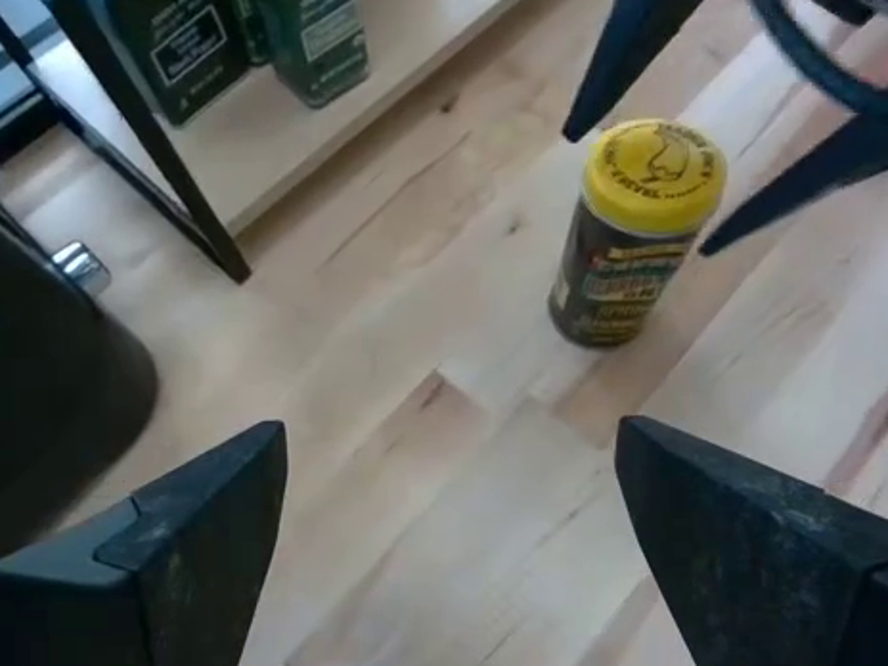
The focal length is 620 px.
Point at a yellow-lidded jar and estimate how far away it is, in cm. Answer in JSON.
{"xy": [657, 165], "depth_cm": 22.1}
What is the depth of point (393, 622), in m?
0.267
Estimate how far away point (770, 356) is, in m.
0.300
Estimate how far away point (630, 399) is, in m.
0.299
